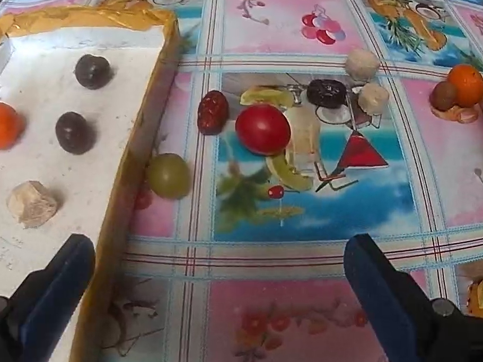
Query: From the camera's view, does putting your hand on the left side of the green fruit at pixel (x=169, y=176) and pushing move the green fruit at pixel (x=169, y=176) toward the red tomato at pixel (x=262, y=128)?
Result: yes
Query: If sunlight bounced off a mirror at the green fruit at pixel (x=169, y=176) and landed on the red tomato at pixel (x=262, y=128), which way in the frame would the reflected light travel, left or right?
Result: right
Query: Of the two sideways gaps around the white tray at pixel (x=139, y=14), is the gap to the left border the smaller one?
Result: yes
